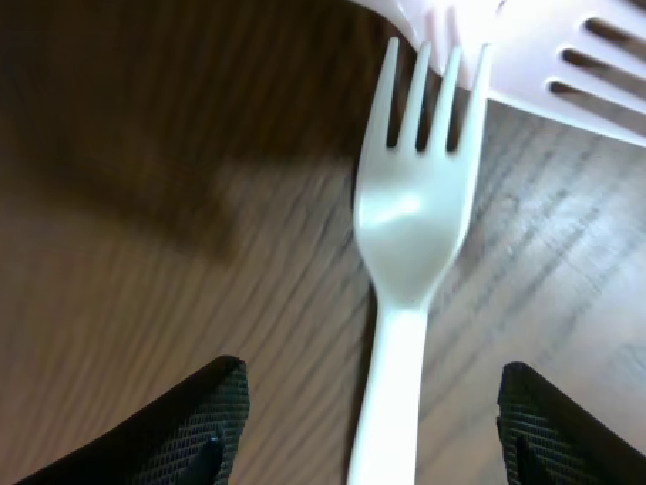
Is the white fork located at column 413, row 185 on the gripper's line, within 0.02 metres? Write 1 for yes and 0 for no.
0
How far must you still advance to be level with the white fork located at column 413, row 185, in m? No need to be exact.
0.02
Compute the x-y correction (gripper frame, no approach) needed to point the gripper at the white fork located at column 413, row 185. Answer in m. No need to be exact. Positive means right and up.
[0.01, 0.04]
